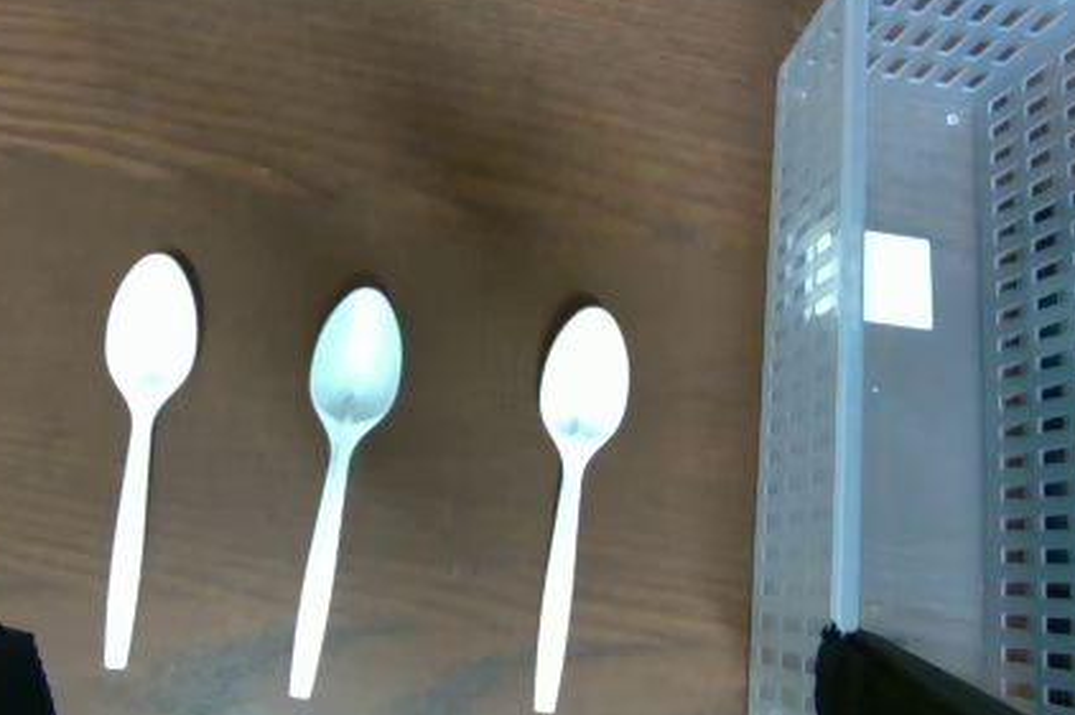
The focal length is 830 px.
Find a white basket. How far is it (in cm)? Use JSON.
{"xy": [984, 522], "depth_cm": 36.1}
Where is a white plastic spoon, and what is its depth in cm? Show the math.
Pixel: (151, 339)
Edges: (119, 669), (160, 256)
Size in the image = √((160 - 119)² + (669 - 256)²) = 415 px
Physical size ≈ 16.8 cm
Distance from the camera = focal length · physical size / size in the image = 830 · 16.8 / 415 = 33.6 cm
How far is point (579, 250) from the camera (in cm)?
37.8
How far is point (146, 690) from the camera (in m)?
0.325
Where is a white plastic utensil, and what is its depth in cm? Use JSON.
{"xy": [355, 370], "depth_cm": 34.5}
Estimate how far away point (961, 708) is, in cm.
7.1
